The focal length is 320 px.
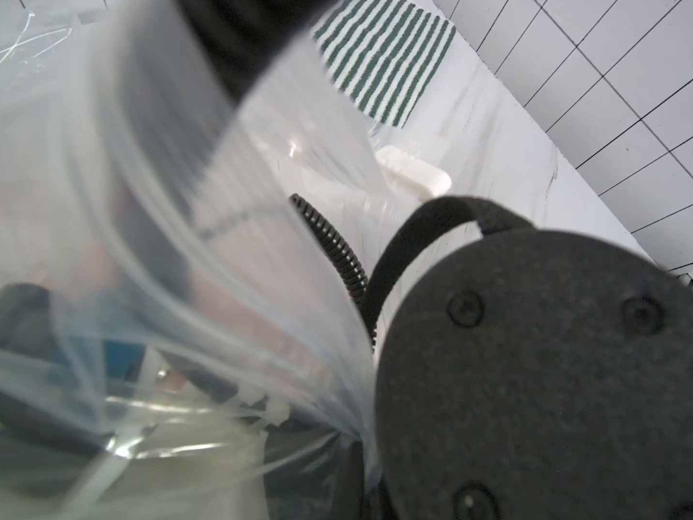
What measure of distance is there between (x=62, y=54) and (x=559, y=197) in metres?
0.644

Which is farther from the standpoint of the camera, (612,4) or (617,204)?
(617,204)

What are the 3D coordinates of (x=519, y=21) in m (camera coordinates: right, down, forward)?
(0.286, -0.367, 0.538)

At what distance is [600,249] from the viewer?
0.194ft

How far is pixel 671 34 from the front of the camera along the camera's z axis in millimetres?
416

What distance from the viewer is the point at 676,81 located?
0.429 meters

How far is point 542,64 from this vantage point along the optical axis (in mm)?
540

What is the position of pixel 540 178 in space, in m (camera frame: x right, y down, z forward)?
(0.299, -0.117, 0.497)

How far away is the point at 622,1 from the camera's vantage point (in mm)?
437

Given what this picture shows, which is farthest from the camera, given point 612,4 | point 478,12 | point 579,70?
point 478,12

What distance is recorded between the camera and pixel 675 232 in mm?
499

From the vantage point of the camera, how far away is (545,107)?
56.4cm

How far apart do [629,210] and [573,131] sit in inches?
6.12

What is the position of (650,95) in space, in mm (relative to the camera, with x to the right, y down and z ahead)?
(431, -218, 455)

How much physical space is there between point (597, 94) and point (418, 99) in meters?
0.287

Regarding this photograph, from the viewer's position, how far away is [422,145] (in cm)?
44.6

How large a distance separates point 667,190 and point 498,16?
377 mm

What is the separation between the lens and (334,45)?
0.465 meters

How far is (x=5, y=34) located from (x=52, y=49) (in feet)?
0.127

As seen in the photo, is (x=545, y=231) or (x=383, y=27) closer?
(x=545, y=231)

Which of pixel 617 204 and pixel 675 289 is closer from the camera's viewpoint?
pixel 675 289

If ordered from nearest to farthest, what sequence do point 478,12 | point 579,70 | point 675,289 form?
1. point 675,289
2. point 579,70
3. point 478,12

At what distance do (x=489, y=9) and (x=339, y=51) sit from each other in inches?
11.90
